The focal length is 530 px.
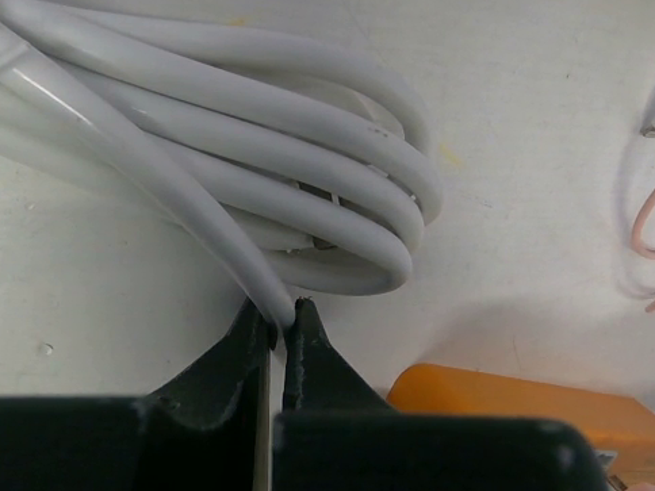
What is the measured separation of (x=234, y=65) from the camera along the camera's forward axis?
108 millimetres

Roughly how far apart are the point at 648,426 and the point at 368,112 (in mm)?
193

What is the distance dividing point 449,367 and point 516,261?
0.149 feet

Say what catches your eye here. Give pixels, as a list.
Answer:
- coiled white cable (215, 121)

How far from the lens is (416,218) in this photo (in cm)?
11.9

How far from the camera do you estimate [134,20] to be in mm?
100

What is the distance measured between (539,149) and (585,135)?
0.062 ft

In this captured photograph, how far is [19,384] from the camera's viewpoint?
0.435 ft

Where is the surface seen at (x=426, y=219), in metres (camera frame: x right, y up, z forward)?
(0.023, 0.006, 0.126)

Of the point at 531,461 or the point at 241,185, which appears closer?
the point at 531,461

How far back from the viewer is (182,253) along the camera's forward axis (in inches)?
5.35

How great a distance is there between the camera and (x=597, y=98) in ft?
0.56

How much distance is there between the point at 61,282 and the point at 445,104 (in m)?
0.11

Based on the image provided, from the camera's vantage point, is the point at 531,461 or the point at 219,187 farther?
the point at 219,187

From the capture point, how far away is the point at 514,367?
0.21 metres

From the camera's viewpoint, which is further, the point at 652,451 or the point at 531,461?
the point at 652,451

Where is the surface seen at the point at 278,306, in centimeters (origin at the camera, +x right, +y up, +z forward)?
(-1.1, -1.3, 11.6)

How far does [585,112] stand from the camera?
17.2cm
